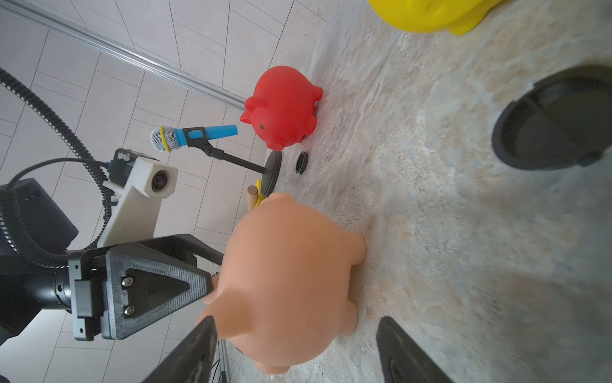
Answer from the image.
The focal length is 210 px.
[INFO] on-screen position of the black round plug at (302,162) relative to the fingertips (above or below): above
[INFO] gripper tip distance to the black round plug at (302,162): 28.7 cm
